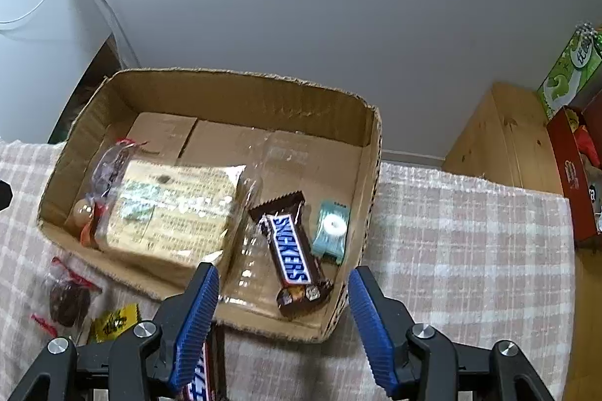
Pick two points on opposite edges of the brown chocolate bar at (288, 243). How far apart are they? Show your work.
True size ≈ 8.4 cm
Opposite edges: (274, 199), (309, 309)
Size in the image = √((309 − 274)² + (309 − 199)²) = 115 px
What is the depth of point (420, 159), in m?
0.967
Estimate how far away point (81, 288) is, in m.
0.227
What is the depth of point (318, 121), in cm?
24.5
